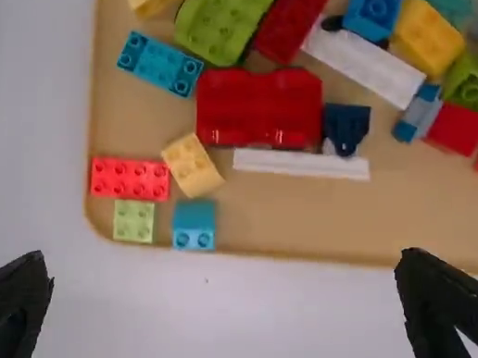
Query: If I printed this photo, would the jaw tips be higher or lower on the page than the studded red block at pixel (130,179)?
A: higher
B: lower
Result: B: lower
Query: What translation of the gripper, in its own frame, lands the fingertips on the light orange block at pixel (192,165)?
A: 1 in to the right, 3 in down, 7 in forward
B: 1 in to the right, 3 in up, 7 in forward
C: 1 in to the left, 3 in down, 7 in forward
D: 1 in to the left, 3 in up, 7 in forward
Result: C: 1 in to the left, 3 in down, 7 in forward
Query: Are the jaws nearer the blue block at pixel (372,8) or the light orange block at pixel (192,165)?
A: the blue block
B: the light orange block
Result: B: the light orange block
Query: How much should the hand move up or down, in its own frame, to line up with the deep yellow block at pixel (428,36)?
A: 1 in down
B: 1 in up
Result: B: 1 in up
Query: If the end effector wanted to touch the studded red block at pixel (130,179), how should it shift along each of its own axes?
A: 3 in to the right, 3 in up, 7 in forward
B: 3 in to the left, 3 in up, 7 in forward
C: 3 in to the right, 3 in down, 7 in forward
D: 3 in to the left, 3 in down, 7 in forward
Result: D: 3 in to the left, 3 in down, 7 in forward
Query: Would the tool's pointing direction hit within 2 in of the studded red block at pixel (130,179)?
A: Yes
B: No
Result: B: No
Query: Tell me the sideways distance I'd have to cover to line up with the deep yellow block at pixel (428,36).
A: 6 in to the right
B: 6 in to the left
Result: A: 6 in to the right
